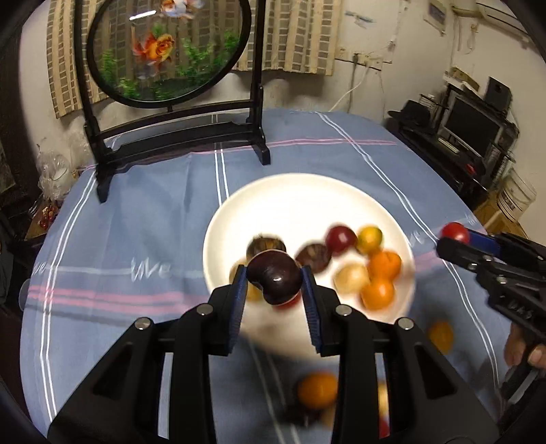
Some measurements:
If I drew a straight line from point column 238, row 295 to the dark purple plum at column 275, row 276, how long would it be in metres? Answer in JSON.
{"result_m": 0.023}
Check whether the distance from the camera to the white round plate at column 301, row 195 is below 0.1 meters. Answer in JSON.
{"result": false}
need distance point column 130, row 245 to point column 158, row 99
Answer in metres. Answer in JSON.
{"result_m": 0.258}
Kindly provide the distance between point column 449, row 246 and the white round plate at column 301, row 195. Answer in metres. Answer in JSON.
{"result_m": 0.219}
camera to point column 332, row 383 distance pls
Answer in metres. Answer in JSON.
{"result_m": 0.132}
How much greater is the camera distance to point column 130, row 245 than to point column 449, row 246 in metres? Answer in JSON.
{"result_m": 0.120}
